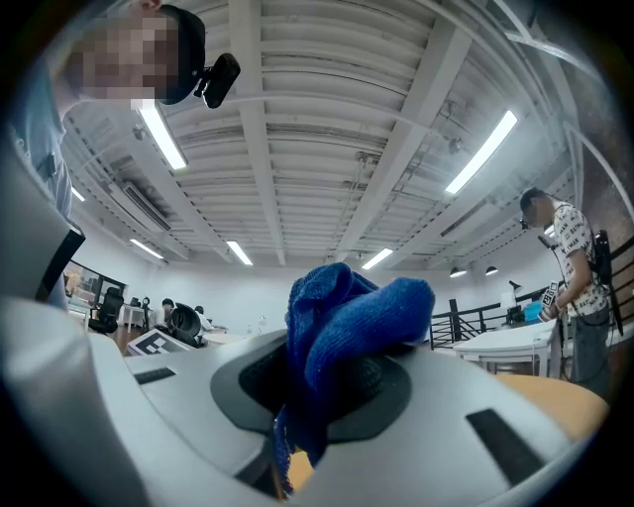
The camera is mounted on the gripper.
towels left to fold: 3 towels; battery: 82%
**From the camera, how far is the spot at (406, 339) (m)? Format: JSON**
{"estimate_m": 0.07}

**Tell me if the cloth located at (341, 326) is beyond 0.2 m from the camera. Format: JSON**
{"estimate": false}

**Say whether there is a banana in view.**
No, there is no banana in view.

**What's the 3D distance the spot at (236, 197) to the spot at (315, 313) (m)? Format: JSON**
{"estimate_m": 2.72}

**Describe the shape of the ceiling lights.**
Most of the ceiling lights are long, thin rectangular bars.

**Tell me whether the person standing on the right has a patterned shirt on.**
Yes, the person on the right is wearing a patterned shirt.

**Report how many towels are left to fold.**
3 towels

